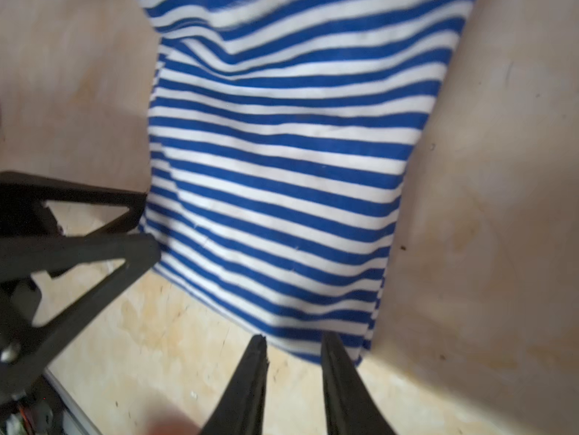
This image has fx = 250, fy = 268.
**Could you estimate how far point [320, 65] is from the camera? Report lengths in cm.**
10.0 cm

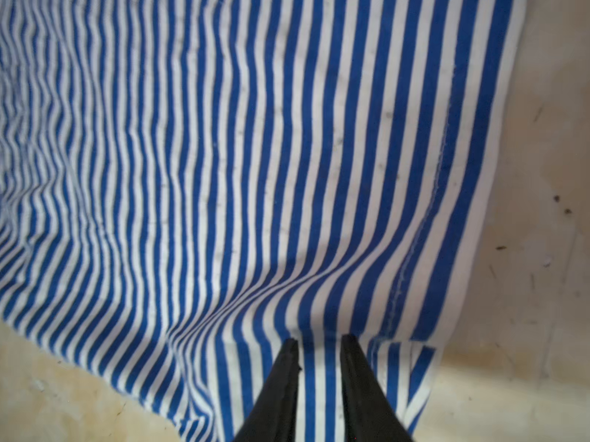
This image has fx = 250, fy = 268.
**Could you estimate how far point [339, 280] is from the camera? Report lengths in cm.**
10.0 cm

